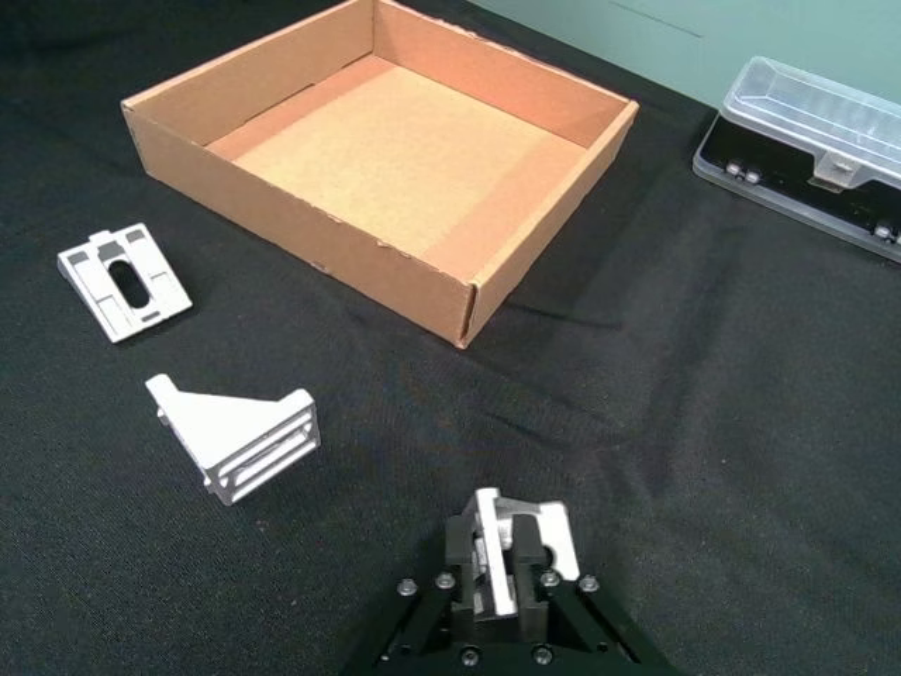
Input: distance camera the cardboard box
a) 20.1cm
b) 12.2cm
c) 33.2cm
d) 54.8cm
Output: c
